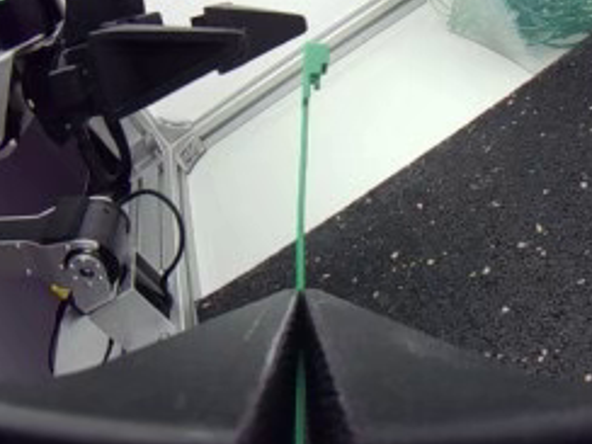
Operator: For this photo, is the point at x=590, y=374 or the point at x=522, y=151 closer to the camera?
Robot: the point at x=590, y=374
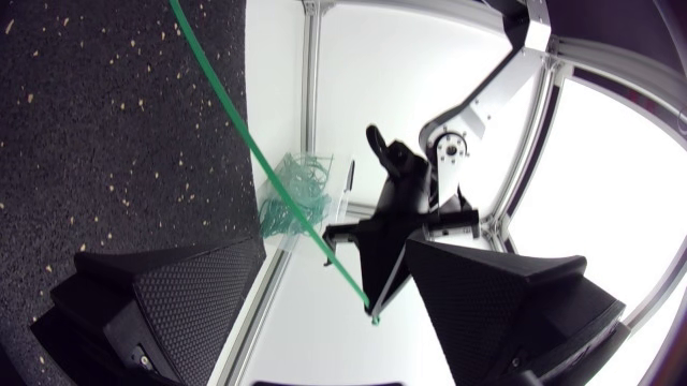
Operator: For this photo, is the point at x=351, y=375 or the point at x=472, y=324 closer to the camera?
Robot: the point at x=472, y=324
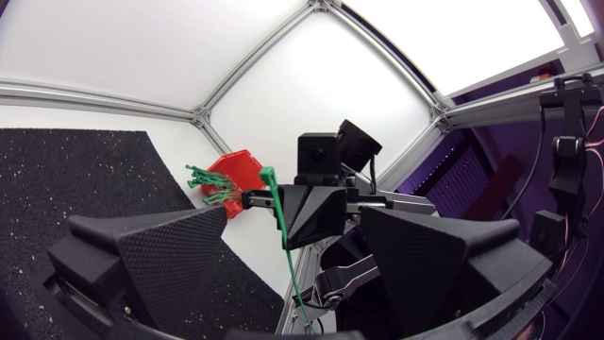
Operator: For this photo, is the point at x=257, y=127 or the point at x=174, y=185 closer to the camera?
Robot: the point at x=174, y=185
